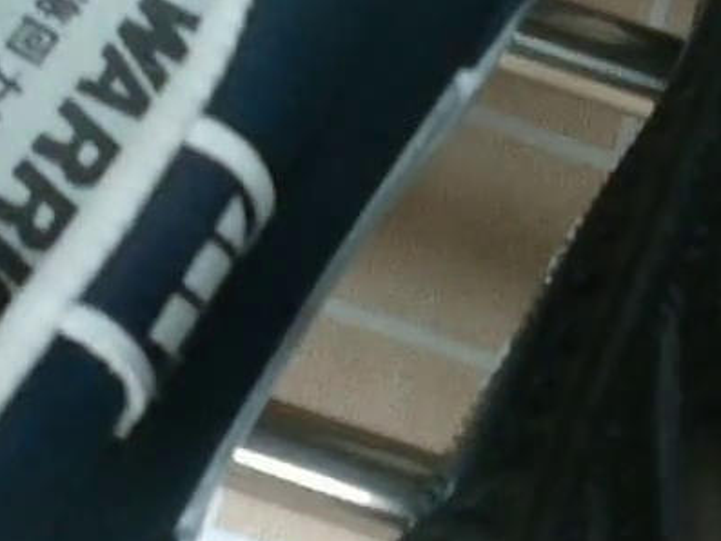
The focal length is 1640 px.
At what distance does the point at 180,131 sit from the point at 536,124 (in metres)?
0.158

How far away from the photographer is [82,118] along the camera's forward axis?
0.156 m

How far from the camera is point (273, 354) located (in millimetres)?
146

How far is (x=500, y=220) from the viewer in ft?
0.872

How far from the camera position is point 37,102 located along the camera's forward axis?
15.6cm

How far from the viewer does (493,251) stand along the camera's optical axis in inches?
10.42

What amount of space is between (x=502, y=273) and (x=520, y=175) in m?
0.017

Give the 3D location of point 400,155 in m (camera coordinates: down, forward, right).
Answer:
(-0.011, 0.152, 0.004)

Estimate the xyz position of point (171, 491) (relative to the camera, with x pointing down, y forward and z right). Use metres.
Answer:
(0.018, 0.136, -0.016)

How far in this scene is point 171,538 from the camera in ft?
0.466

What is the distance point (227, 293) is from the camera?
129 mm

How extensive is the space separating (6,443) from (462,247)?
0.531 feet

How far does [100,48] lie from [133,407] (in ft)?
0.173

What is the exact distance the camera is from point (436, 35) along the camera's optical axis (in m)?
0.149

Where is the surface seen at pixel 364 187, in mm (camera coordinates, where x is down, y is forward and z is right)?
(-7, 146, 0)

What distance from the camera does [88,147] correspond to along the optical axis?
0.156 metres
